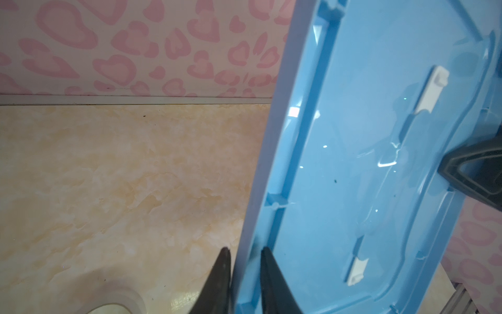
Which way, right or left, should the robot turn its wrist to bring the white latch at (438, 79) to the middle of the picture?

Right.

Bucketing x into two bins where bin 0 is the left half, which does the blue lid fall in, column 1 or column 0?

Column 1.

Would shifting the white latch a little to the right in the picture bring it closer to the blue lid there?

No.

